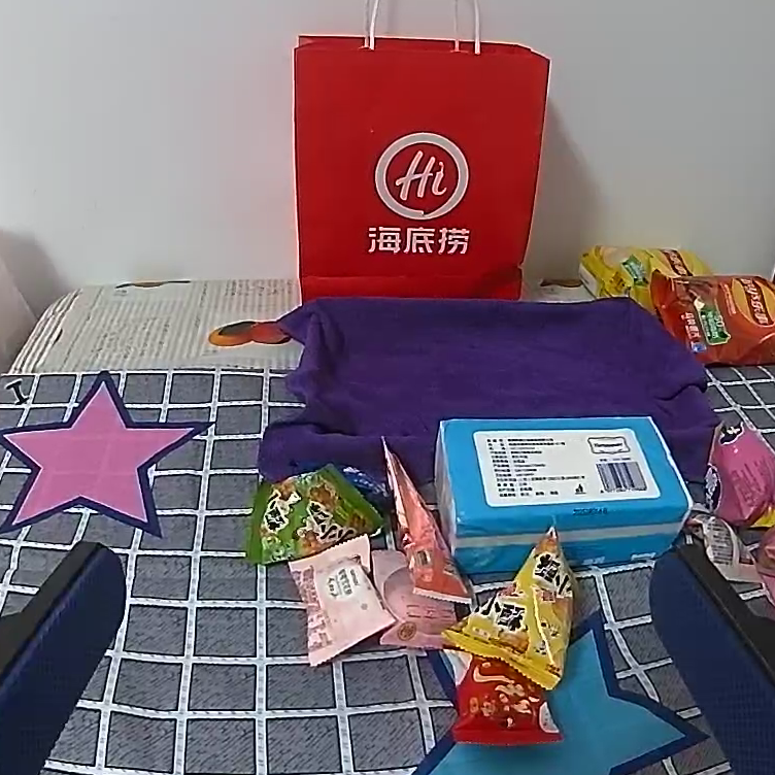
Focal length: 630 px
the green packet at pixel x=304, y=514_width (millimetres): 49
